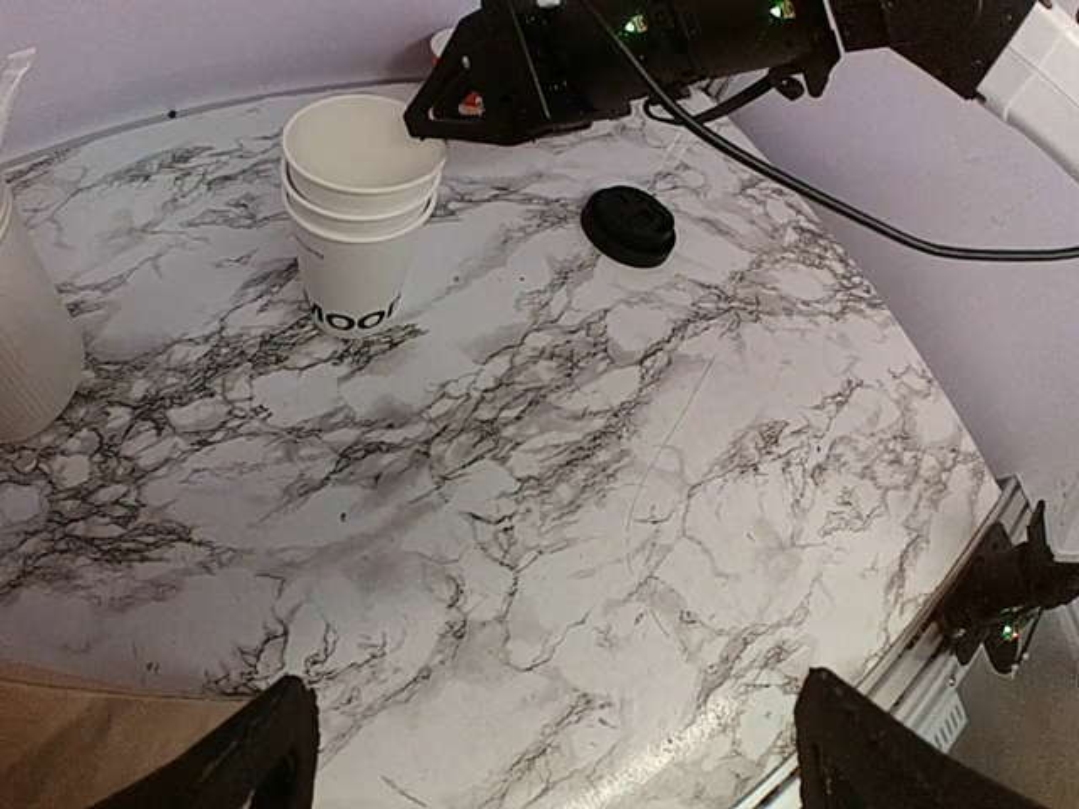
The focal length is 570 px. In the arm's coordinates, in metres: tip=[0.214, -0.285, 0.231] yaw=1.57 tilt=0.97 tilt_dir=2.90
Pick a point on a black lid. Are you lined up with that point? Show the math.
Black lid: at (628, 223)
Going straight down, the gripper lands at: (421, 701)
Error right in the image ≈ 0.140 m
Error up in the image ≈ 0.376 m
Image right, in the arm's axes = (cos(yaw), sin(yaw)) = (cos(1.57), sin(1.57)) = (0.001, 1.000)
Image up, in the arm's axes = (-sin(yaw), cos(yaw)) = (-1.000, 0.001)
Move = error right · image right + error up · image up = 0.140 · (0.001, 1.000) + 0.376 · (-1.000, 0.001) = (-0.376, 0.140) m
Target = tip + move = (0.214, -0.285) + (-0.376, 0.140) = (-0.162, -0.145) m
Length of the move = √((-0.376)² + 0.140²) = 0.401 m
Lined up (within 0.02 m)? 0.401 ≥ 0.02, so no
